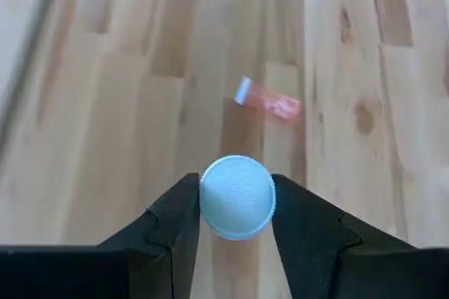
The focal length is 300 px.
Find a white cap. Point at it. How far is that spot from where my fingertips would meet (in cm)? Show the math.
Where the fingertips would meet: at (240, 189), depth ≈ 11.0 cm
White cap: at (236, 197), depth ≈ 9.4 cm
Ahead = object depth - fingertip depth = 9.4 - 11.0 = -1.6 cm
Right of the fingertips ≈ -0.2 cm
Down from the fingertips ≈ 0.0 cm
Straight-line distance = √(ahead² + right² + down²) = √((-1.6)² + (-0.2)² + 0.0²) = 1.6 cm
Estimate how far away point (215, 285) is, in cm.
25.1
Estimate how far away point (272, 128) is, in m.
0.301
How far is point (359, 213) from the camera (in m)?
0.278
